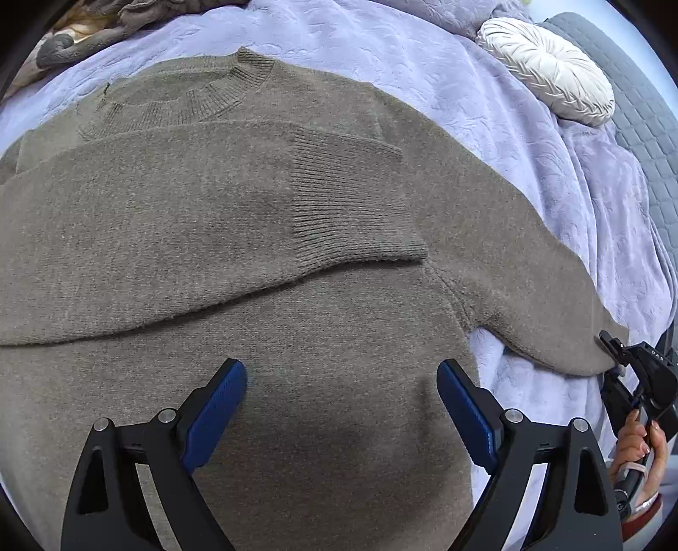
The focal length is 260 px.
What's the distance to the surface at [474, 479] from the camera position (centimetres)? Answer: It's 13.5 centimetres away.
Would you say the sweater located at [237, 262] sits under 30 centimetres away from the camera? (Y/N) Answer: Y
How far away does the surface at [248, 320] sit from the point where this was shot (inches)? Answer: Somewhere near 4.7 inches.
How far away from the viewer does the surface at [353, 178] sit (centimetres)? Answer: About 15.5 centimetres.
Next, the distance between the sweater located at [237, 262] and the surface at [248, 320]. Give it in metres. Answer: My estimate is 0.028 metres.
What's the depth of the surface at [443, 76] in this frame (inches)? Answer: Approximately 8.7 inches.
